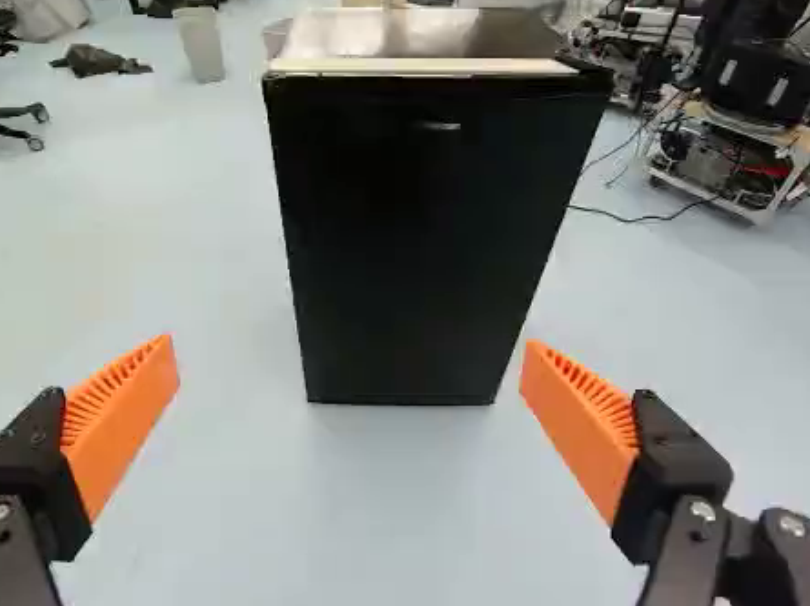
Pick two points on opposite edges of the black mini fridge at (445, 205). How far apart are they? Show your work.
True span ≈ 44.7 cm
Opposite edges: (281, 205), (566, 205)
Span in the image = 566 - 281 = 285 px
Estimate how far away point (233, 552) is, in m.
0.812
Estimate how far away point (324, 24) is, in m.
0.764
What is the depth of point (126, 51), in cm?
326.0
